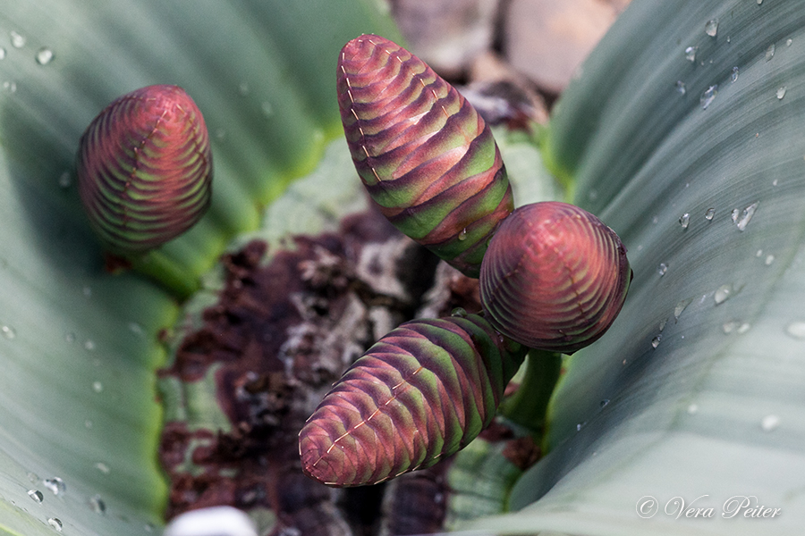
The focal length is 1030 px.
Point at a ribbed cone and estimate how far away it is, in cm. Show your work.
Location: (421, 151)
Opposite edges: (353, 40), (482, 256)
Size in the image = sqrt((482 - 353)^2 + (256 - 40)^2) = 252 px
True size: about 5.0 cm
Depth = focal length * true size / size in the image = 1030 * 5.0 / 252 = 20.4 cm
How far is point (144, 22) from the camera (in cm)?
26.5
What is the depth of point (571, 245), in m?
0.189
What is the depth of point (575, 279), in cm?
19.1
